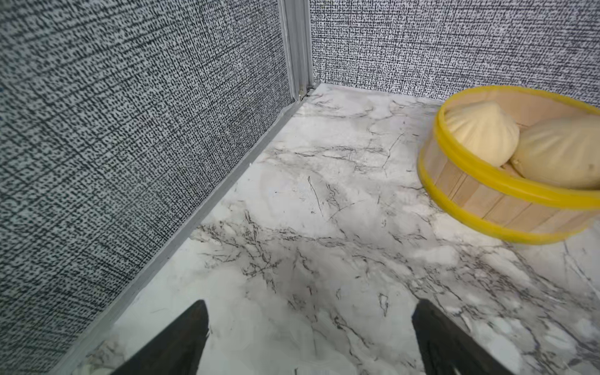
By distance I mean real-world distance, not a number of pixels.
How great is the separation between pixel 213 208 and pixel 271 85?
10.81 inches

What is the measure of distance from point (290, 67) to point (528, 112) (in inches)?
15.51

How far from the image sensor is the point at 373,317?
0.565 feet

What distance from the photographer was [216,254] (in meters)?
0.22

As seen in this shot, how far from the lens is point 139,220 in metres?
0.25

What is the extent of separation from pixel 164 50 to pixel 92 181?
0.489 ft

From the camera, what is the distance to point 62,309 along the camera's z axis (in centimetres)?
20.8

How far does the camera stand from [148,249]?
0.894 ft

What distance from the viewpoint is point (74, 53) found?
0.570 ft

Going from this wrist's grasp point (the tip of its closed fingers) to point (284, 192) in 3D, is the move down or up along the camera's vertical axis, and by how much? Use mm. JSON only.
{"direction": "up", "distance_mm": 50}

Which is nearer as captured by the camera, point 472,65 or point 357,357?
point 357,357

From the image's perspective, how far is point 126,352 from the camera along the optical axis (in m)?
0.17

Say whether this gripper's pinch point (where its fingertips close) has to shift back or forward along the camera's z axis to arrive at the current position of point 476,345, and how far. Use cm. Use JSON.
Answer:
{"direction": "back", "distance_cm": 2.6}

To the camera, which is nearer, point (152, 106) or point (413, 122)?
point (152, 106)

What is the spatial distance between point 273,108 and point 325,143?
191mm

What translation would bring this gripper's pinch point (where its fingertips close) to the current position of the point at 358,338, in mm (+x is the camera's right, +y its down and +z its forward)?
(40, 56, 70)

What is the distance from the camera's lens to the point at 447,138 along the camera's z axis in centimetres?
20.3

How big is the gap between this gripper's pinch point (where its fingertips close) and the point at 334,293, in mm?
101

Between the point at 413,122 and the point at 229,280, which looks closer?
the point at 229,280

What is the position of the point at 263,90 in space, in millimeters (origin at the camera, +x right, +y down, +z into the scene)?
(-86, -182, 399)

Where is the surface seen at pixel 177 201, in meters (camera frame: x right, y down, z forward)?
(-0.183, 0.012, 0.293)

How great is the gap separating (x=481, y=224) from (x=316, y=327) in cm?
18.1

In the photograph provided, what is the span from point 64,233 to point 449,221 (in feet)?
1.23

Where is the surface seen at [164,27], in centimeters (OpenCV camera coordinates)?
(-15.6, -16.6, 22.6)

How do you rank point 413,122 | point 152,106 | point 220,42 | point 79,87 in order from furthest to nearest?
point 413,122 > point 220,42 > point 152,106 > point 79,87

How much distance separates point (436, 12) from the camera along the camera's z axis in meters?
0.33

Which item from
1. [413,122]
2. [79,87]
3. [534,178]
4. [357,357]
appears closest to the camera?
[357,357]
